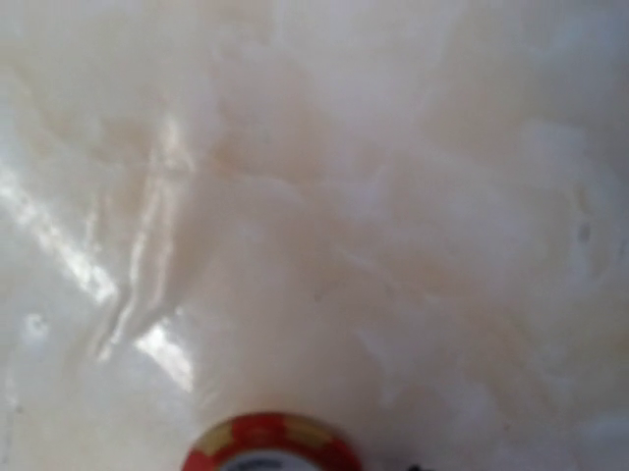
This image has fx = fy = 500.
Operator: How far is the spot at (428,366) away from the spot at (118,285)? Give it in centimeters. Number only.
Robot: 6
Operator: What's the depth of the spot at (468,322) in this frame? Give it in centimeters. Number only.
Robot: 9
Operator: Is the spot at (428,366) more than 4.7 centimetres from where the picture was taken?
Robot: Yep
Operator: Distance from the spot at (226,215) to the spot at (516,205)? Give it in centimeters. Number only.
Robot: 5
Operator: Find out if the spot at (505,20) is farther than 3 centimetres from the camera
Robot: Yep
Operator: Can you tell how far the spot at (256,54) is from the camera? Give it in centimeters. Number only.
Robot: 8
